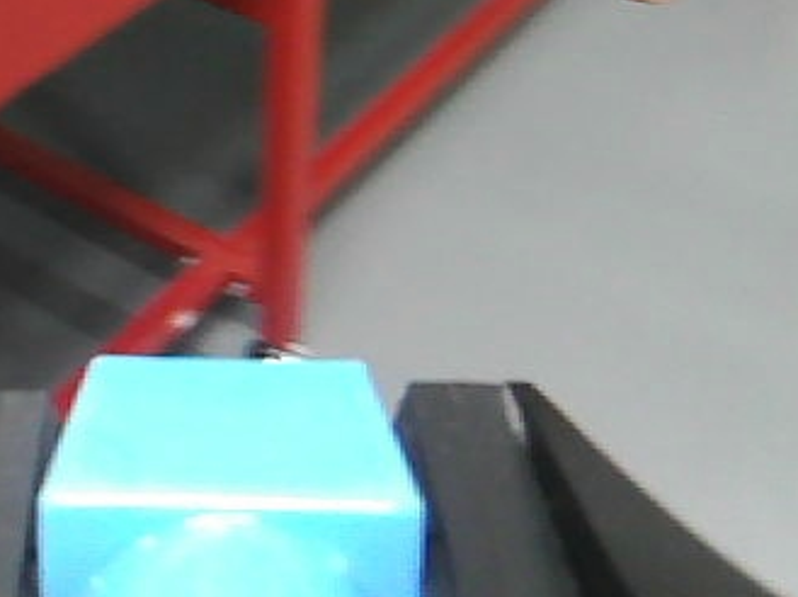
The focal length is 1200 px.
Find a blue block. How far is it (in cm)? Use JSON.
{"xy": [231, 505], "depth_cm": 9.7}
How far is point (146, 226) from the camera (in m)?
1.61
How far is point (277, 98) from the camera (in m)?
1.27
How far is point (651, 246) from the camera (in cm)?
172.9
